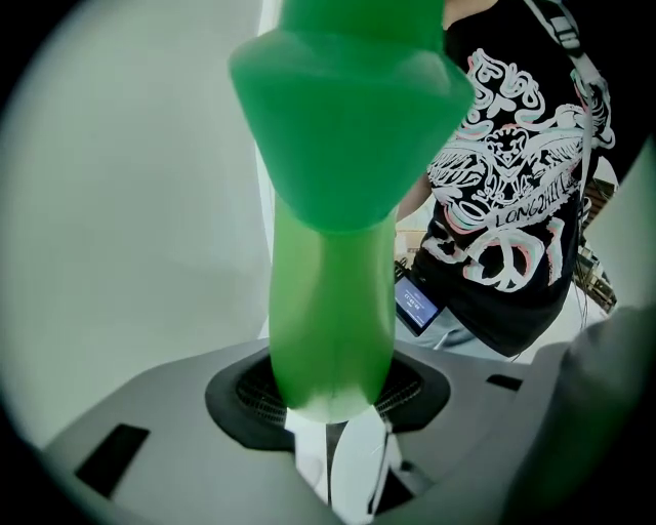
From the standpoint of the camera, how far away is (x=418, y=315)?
0.33 meters

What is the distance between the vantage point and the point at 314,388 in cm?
7.3

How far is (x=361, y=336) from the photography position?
0.07m

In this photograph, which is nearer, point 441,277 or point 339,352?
point 339,352

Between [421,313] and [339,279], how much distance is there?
0.36m

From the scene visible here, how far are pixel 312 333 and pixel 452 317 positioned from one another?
37.9cm

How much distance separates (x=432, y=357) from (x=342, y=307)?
0.06 meters

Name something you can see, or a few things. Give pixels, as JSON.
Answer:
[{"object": "bottle", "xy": [334, 235]}]

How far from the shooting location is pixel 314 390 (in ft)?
0.24

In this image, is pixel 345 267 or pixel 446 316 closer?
pixel 345 267

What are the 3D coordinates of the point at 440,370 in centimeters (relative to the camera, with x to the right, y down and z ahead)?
(5.2, 5.0, 5.4)

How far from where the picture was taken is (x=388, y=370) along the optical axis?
0.241 feet

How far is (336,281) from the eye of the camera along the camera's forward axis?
0.07m

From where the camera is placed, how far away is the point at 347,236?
64mm

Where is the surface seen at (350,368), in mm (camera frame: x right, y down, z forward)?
(11, 54, 69)

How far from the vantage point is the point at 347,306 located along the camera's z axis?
67mm

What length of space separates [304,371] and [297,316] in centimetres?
3.2
